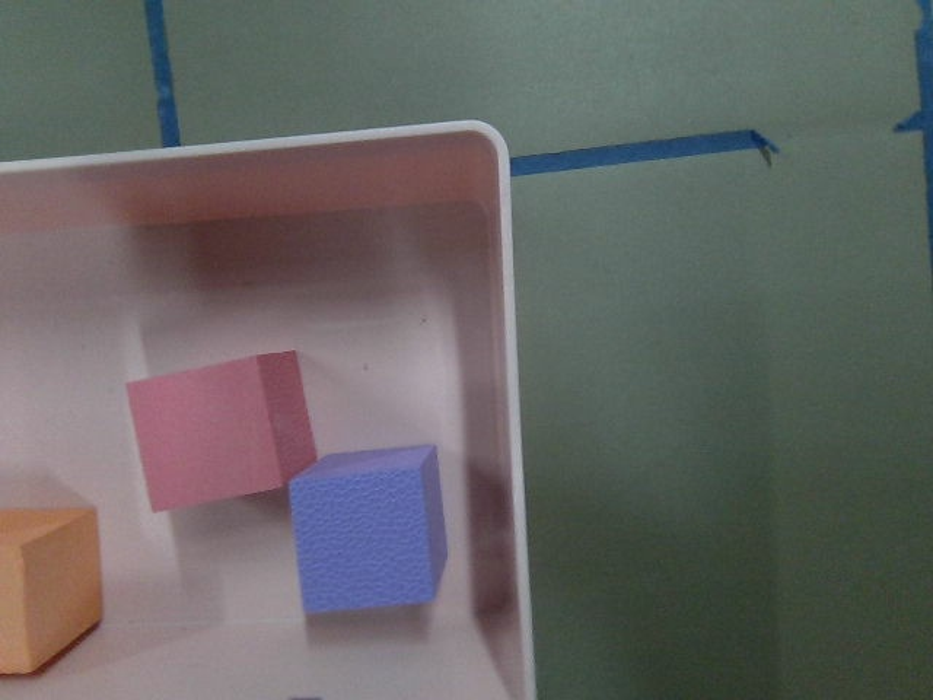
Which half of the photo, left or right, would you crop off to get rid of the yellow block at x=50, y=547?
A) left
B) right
A)
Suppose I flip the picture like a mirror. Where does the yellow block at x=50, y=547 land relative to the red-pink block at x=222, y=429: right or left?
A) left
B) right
B)
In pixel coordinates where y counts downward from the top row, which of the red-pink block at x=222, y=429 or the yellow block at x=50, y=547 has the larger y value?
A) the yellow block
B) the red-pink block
A)
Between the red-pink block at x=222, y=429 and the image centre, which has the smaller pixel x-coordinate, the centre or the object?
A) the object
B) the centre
A)
